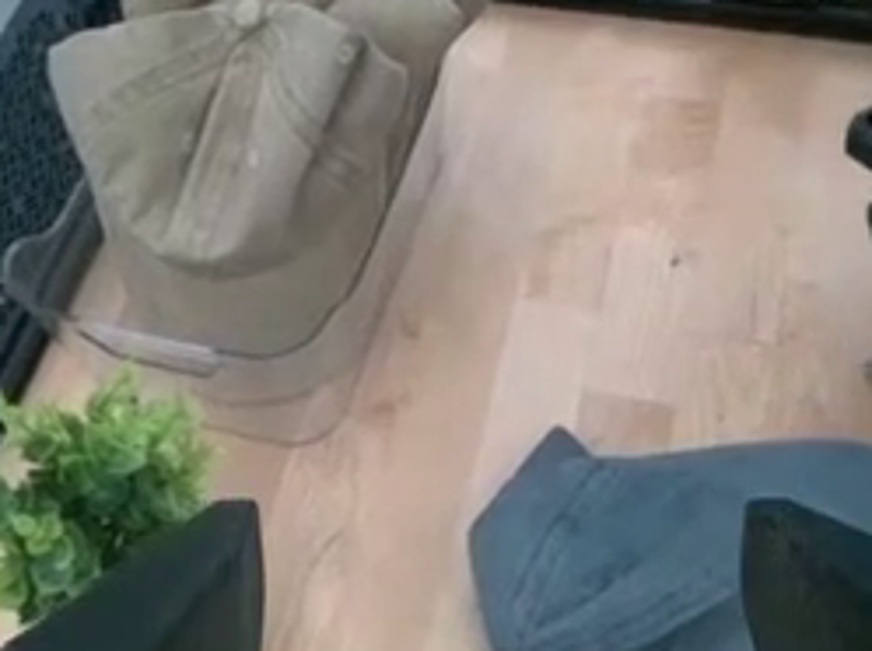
For the longest reach from an image edge to the tan hat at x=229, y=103, should the arm enter from the right or left edge?
Answer: Right
If I add a logo on one half, which half makes it overlap the tan hat, left or right?
Answer: Left
